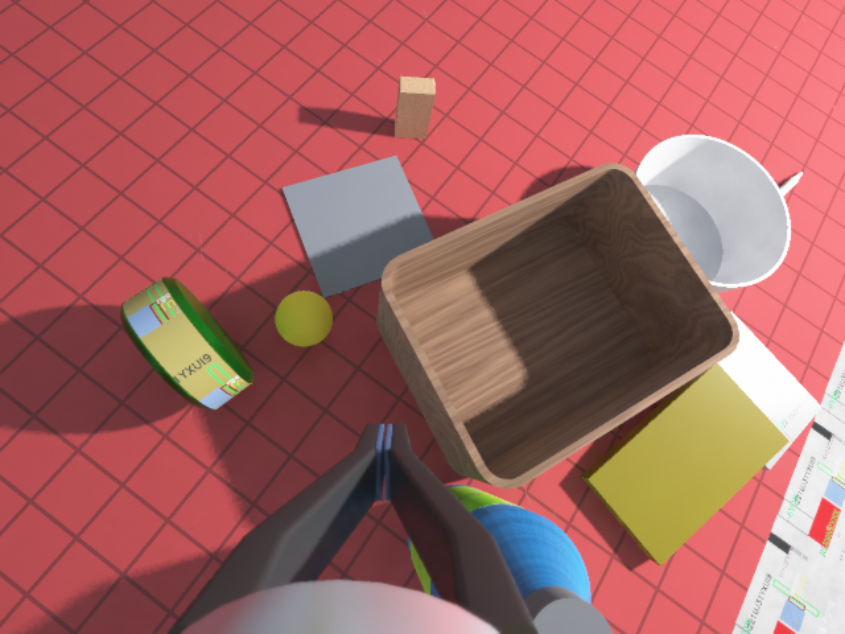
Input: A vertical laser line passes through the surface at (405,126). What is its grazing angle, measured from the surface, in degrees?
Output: 0
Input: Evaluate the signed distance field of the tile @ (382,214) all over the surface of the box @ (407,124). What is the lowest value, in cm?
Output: 1.9
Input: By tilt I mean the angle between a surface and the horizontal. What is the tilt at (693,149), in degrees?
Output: 83
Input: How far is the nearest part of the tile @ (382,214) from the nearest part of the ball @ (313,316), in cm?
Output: 1.0
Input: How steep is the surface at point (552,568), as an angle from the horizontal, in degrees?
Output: 59
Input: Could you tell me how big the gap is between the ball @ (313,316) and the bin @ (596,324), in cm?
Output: 3.2
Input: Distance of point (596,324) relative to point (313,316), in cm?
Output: 22.4
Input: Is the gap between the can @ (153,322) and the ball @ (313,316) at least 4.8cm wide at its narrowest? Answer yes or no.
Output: No
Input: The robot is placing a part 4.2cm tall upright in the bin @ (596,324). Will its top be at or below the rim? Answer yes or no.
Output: Yes
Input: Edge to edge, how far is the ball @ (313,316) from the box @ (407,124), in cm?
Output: 16.4
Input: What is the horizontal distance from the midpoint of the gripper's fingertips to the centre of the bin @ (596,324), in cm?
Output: 14.0
